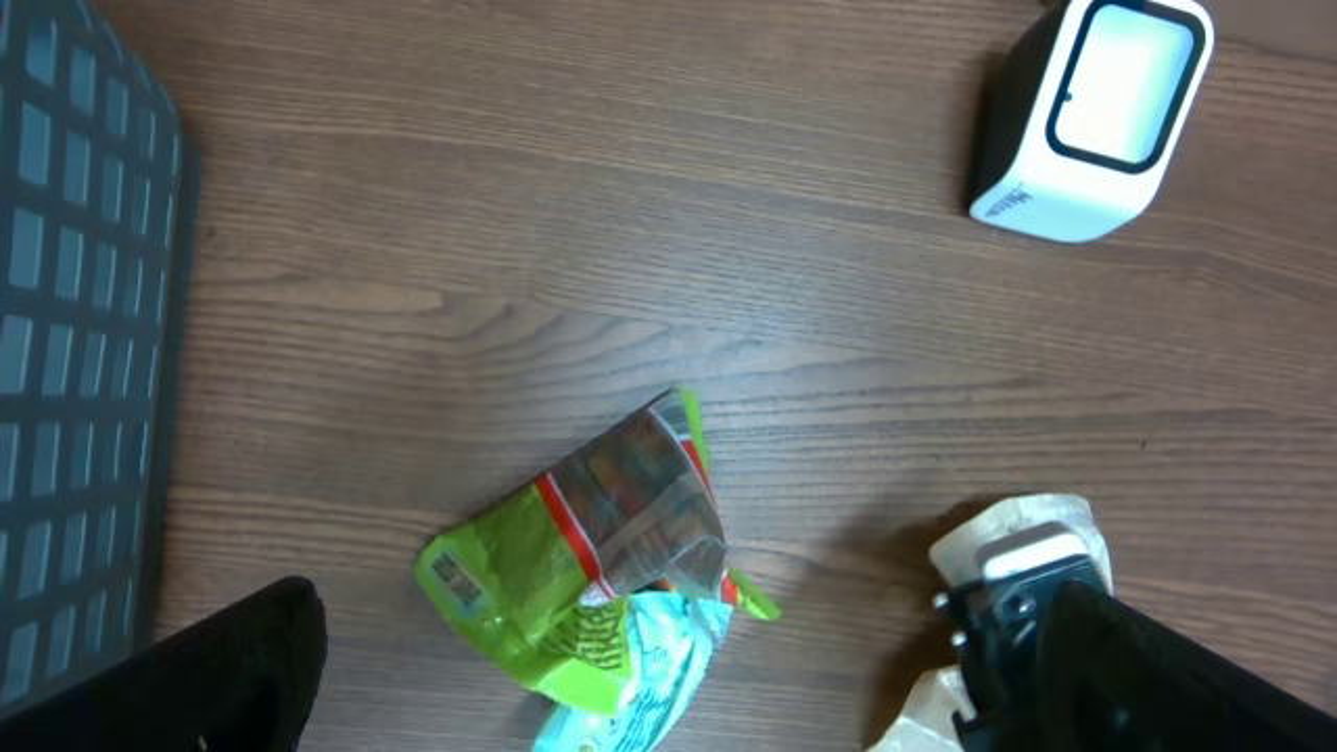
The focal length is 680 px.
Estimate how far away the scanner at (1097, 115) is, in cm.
37.7
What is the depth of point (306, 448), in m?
0.371
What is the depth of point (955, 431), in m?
0.423
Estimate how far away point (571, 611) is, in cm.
33.3
